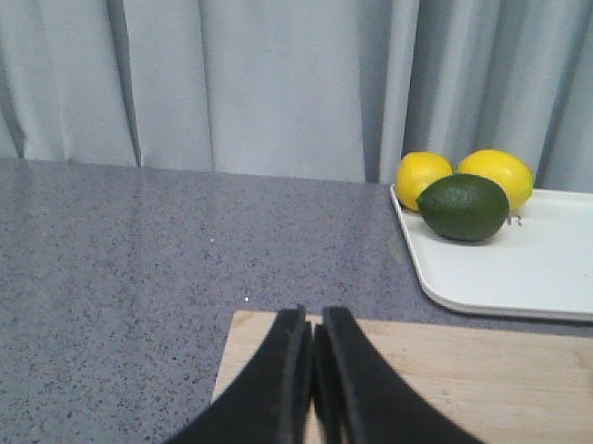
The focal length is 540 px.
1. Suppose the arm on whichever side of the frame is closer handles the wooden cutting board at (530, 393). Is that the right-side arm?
yes
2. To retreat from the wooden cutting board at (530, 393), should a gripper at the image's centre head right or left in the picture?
left
